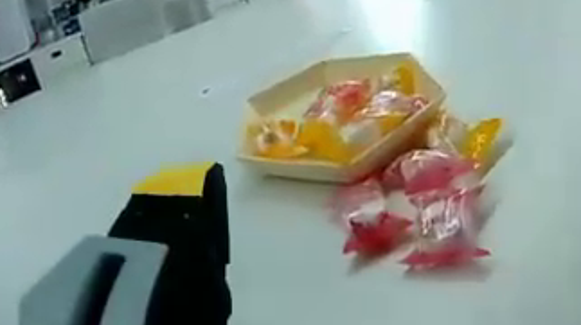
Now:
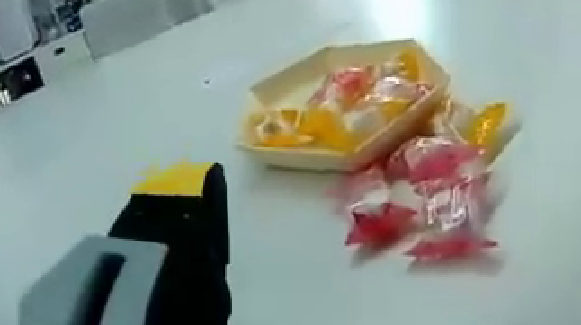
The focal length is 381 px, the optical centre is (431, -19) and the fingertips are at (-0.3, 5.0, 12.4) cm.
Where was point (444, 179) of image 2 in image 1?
[439, 190]
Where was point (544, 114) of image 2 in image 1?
[538, 129]
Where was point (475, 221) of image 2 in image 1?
[468, 231]
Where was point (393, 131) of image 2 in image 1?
[388, 144]
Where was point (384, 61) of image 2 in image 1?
[380, 75]
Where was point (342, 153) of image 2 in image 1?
[338, 165]
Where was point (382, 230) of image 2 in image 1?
[378, 239]
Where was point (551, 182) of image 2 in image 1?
[543, 194]
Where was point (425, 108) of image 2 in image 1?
[420, 122]
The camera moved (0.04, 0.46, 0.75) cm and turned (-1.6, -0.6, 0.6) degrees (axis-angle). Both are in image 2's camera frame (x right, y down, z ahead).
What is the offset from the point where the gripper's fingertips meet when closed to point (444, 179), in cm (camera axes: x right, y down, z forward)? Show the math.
In image 1: (439, 190)
Lens distortion: too large to triangulate
Depth by eye ~ 20.8 cm
Right of the camera ~ 0.8 cm
Down from the camera ~ 12.0 cm
From the fingertips = (right, down, depth) - fingertips = (0.8, 12.0, 20.8) - (-0.3, 5.0, 12.4) = (1.1, 7.0, 8.4) cm
Is that point where the fingertips would close? no
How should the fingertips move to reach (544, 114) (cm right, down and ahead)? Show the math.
In image 1: (538, 129)
Lens distortion: too large to triangulate
Depth by eye ~ 28.4 cm
Right of the camera ~ 9.1 cm
Down from the camera ~ 10.7 cm
From the fingertips = (right, down, depth) - fingertips = (9.1, 10.7, 28.4) - (-0.3, 5.0, 12.4) = (9.4, 5.7, 16.0) cm
Is that point where the fingertips would close? no
